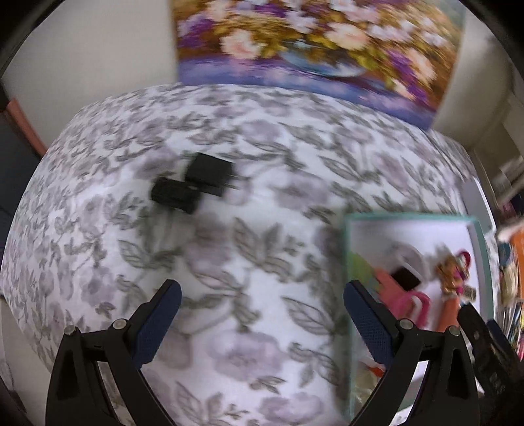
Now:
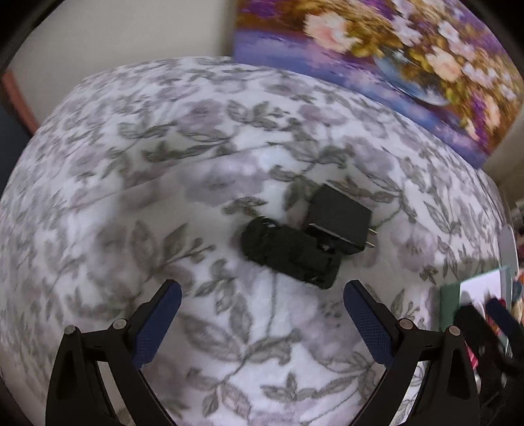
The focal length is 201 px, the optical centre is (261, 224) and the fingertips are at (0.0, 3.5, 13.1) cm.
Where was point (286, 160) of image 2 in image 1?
[190, 146]
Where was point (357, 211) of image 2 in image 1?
[220, 165]
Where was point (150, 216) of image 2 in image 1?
[115, 190]
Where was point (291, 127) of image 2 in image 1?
[203, 125]
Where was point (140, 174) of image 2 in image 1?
[114, 169]
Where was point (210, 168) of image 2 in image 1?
[146, 159]
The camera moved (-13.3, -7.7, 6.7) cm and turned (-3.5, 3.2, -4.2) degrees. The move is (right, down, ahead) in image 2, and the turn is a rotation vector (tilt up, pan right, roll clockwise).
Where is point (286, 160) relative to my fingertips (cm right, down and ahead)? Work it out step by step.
Match in image 1: (190, 146)
Lens distortion: too large to triangulate
Estimated depth ~ 18.7 cm
Right of the camera ~ 2.5 cm
Down from the camera ~ -6.2 cm
From the fingertips = (right, down, depth) - fingertips = (2.5, -6.2, 18.7) - (0.0, 3.5, 13.1) = (2.5, -9.7, 5.6) cm
Between the fingers? no
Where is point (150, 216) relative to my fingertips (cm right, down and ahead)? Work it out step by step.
Match in image 1: (115, 190)
Lens distortion: too large to triangulate
Estimated depth ~ 16.3 cm
Right of the camera ~ -10.0 cm
Down from the camera ~ -0.8 cm
From the fingertips = (right, down, depth) - fingertips = (-10.0, -0.8, 16.3) - (0.0, 3.5, 13.1) = (-10.0, -4.3, 3.2) cm
Between the fingers? no
